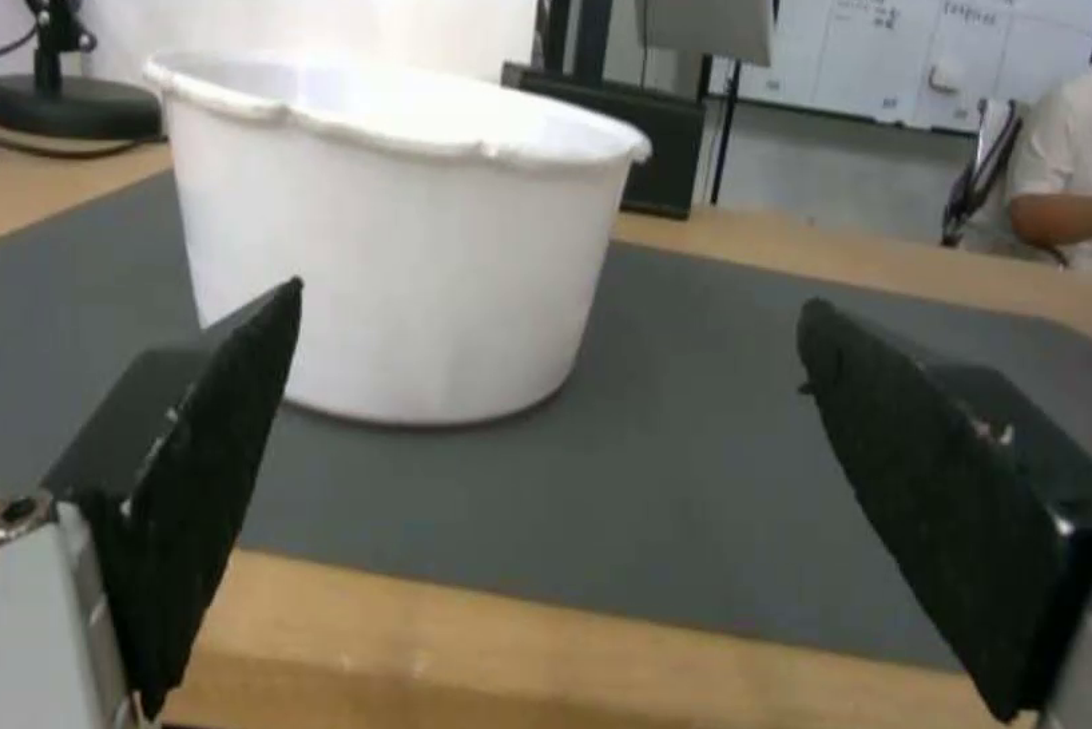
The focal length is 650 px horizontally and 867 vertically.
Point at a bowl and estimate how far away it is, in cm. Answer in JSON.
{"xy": [397, 250], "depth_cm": 24.2}
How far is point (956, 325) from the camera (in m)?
0.530
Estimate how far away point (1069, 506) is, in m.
0.074
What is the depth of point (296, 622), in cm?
19.5
